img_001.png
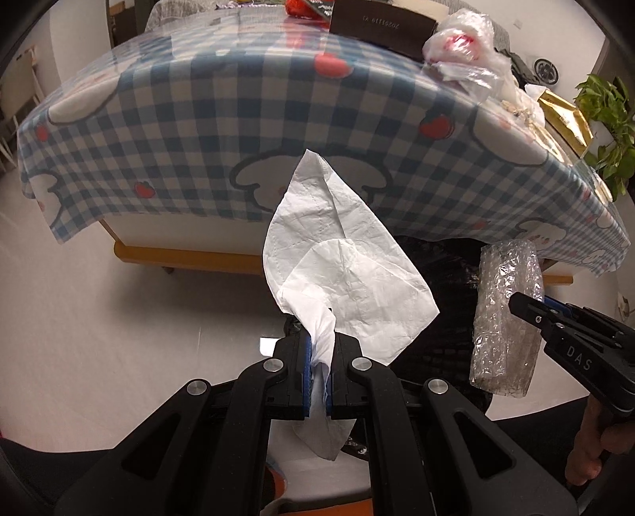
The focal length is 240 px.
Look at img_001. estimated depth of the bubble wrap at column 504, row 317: 156 mm
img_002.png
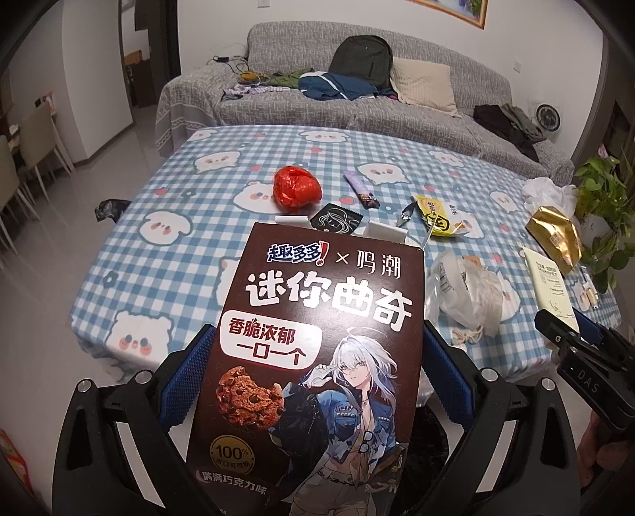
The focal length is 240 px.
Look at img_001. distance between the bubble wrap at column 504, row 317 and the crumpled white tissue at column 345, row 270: 156 mm
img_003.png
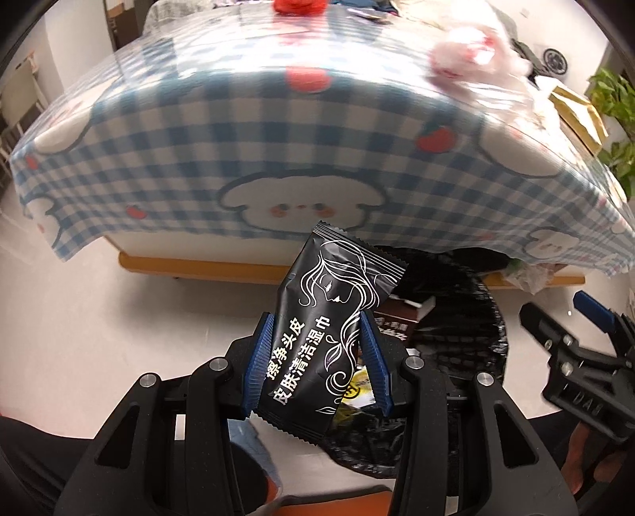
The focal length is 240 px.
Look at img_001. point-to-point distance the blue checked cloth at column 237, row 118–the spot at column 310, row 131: 48 mm
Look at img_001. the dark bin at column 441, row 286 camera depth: 328 mm
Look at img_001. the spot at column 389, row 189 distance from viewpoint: 192 mm
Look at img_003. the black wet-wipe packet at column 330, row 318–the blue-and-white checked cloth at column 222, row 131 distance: 117 mm
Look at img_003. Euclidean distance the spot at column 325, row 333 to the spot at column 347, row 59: 148 mm
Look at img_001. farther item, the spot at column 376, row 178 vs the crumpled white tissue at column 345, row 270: The spot at column 376, row 178
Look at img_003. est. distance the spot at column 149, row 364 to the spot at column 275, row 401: 509 mm
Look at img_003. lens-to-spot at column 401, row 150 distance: 128 mm
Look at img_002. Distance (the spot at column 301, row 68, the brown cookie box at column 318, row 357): 1609 mm
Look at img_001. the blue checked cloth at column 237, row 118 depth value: 132 mm
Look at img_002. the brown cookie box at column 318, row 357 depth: 91 mm
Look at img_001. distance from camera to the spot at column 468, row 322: 303 mm
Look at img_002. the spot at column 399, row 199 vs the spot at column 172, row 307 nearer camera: The spot at column 172, row 307
